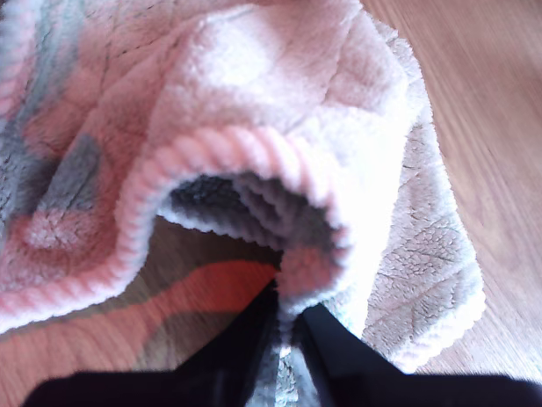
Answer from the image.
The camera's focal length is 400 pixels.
Pixel column 150, row 258 vs the tea towel located at column 255, row 102: how much deeper into the scene is the first in cm? Number only.
=> 5.1
Say the depth of pixel column 161, row 308. Give it in cm. Number only.
=> 14.3
Is the distance from the camera to pixel column 185, row 238 smaller than the distance from the camera to pixel column 524, row 163?
=> yes
Which of pixel column 3, row 295 and pixel column 512, row 75 is at the front, depth-wise?
=> pixel column 3, row 295
How far does pixel column 92, row 163 lie from the point of view of this shot in cm? Number only.
=> 13.1
From the tea towel located at column 255, row 102, how far is pixel column 150, row 258 in cm? Number only.
=> 7.8
